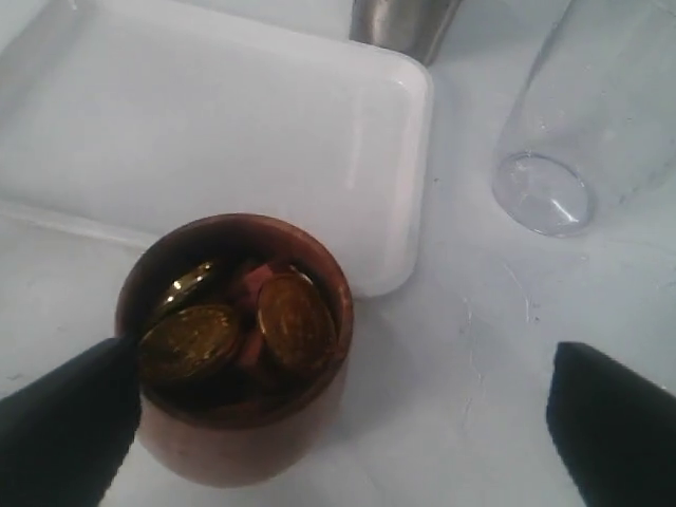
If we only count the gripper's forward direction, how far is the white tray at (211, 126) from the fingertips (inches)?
7.3 in
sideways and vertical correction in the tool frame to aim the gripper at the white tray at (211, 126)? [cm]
7.0 cm left, then 2.5 cm up
